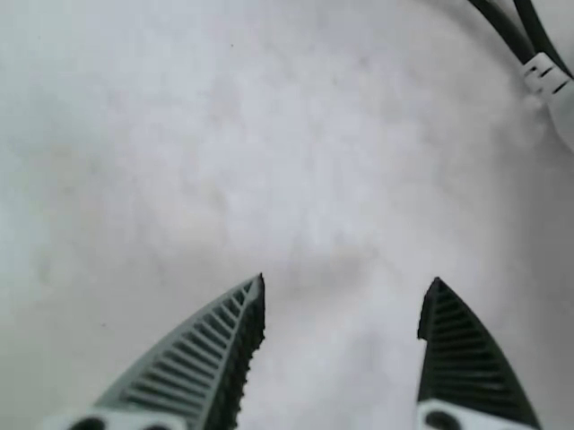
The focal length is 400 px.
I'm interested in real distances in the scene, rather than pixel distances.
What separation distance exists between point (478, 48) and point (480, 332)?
4.06 inches

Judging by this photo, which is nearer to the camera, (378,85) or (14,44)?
(378,85)

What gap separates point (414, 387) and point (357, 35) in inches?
5.23

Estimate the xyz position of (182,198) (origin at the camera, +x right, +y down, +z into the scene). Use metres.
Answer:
(-0.043, -0.007, 0.165)

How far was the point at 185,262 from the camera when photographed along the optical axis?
165 millimetres

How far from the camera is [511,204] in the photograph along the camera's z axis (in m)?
0.144

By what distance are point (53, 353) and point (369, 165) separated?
0.506 feet

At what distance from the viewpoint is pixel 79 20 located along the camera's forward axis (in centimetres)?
17.6

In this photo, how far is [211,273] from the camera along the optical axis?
0.533 ft

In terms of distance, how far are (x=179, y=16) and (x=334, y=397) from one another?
0.164m

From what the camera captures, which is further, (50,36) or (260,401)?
(50,36)

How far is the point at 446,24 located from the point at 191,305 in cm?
14.5

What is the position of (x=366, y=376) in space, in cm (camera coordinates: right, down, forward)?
(2.9, 6.0, 15.1)

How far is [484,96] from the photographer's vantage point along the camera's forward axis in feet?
0.480

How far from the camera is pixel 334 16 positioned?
0.514 ft

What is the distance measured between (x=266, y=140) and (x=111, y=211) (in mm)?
72

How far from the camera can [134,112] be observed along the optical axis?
17.0 centimetres

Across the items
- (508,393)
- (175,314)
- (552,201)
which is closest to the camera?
(508,393)

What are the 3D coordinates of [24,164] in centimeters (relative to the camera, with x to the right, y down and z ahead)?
(-11.6, -2.2, 17.9)

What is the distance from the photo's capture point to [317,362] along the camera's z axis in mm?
154

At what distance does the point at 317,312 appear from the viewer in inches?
6.09

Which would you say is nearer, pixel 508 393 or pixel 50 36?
pixel 508 393

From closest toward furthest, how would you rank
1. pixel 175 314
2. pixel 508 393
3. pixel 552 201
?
pixel 508 393 < pixel 552 201 < pixel 175 314
